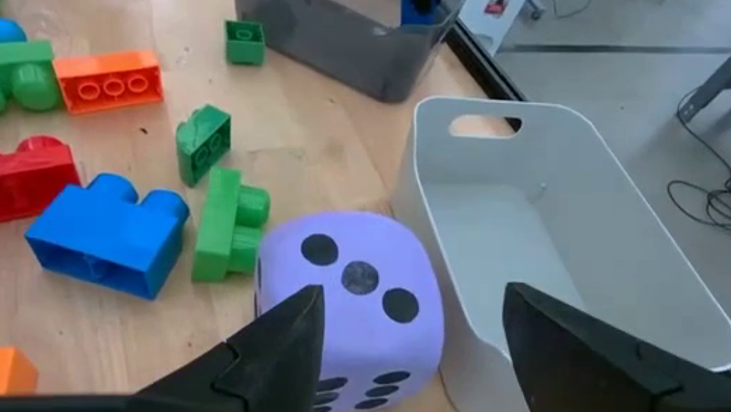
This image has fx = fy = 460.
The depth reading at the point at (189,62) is 39cm.
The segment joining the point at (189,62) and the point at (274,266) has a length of 26cm.
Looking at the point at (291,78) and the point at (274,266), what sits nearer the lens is the point at (274,266).
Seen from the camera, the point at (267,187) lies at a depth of 32cm.
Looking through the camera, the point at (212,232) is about 25cm away.
